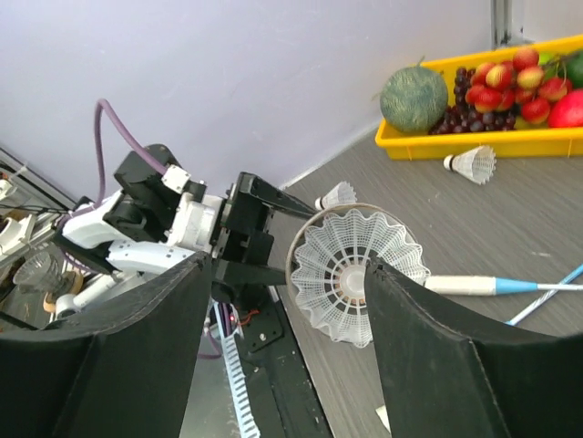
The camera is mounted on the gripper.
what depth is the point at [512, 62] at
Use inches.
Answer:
23.0 in
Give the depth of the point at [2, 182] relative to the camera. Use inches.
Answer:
25.7 in
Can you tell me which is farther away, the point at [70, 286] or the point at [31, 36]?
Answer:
The point at [70, 286]
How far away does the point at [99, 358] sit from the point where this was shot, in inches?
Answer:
2.5 in
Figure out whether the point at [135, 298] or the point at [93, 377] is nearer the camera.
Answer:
The point at [93, 377]
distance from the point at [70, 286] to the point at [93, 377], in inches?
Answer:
39.5 in
